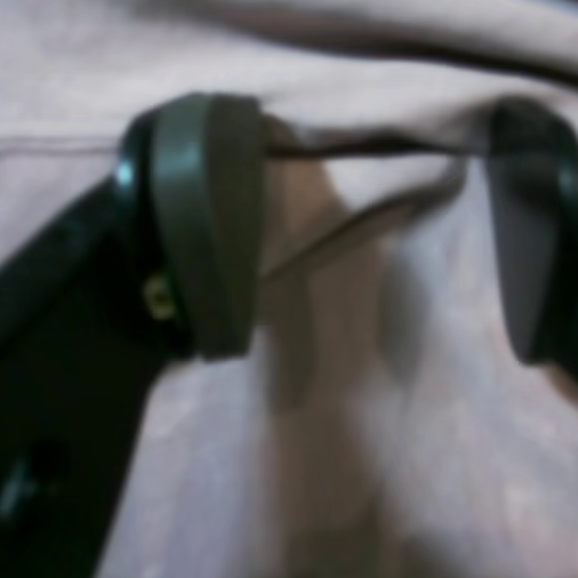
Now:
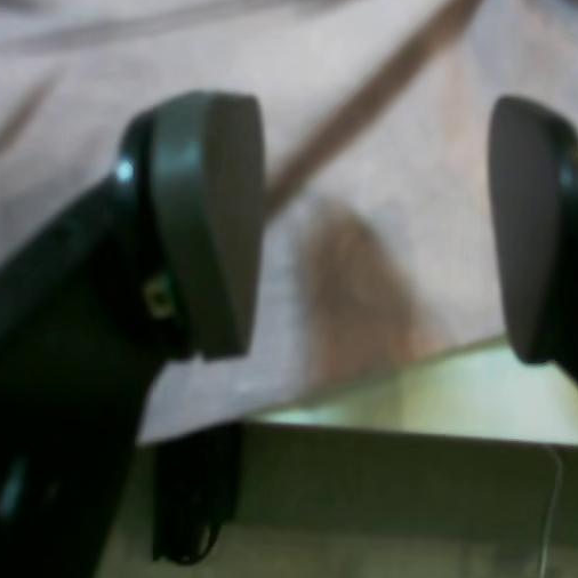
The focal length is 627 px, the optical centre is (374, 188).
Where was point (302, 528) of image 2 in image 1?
out of view
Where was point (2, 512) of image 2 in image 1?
on the gripper
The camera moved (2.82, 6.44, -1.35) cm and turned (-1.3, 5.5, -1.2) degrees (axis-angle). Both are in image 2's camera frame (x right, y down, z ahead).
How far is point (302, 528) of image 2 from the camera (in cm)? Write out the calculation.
In image 1: out of view, so can't triangulate
Estimated depth ≈ 85.6 cm
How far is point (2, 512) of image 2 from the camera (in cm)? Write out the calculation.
In image 1: it moves with the camera, so can't triangulate
Estimated depth ≈ 6.1 cm
